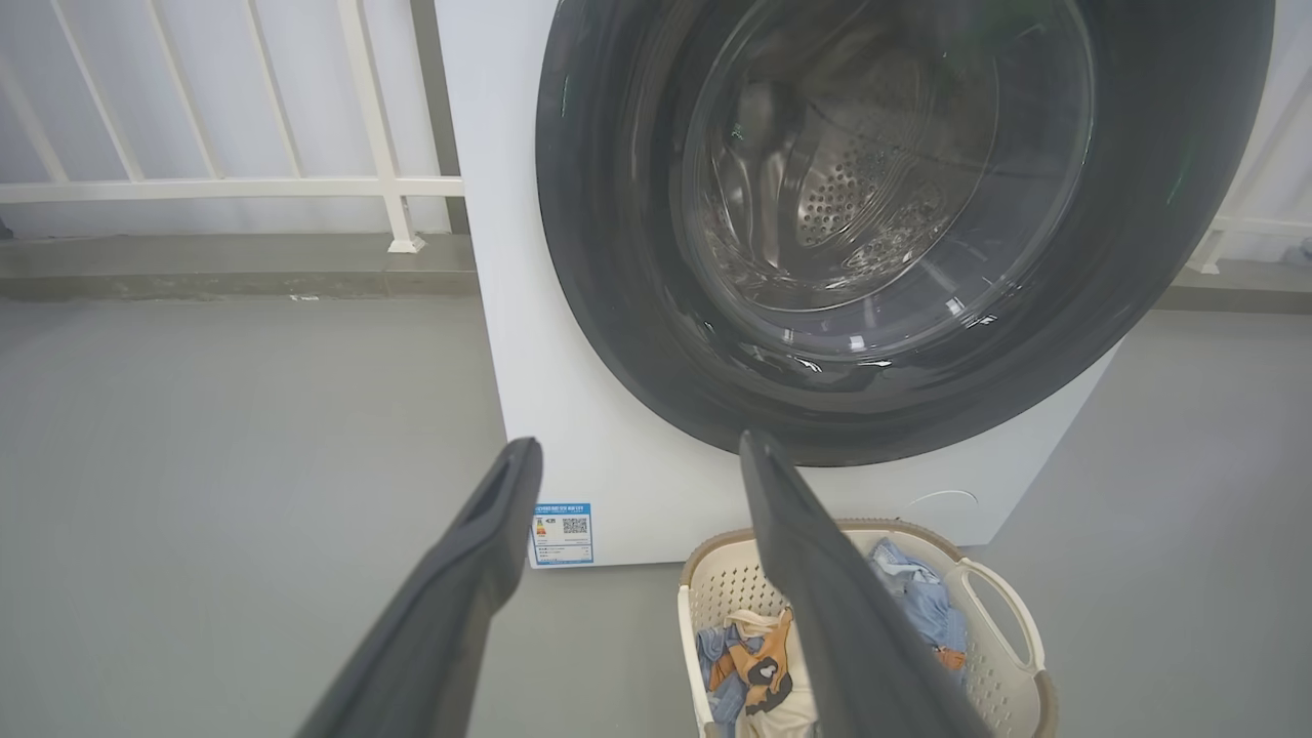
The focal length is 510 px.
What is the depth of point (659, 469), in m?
0.45
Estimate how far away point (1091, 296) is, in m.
0.35
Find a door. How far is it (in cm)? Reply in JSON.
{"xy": [614, 309], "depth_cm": 33.0}
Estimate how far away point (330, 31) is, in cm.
67.3
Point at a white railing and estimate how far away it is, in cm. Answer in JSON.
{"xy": [378, 185], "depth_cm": 79.5}
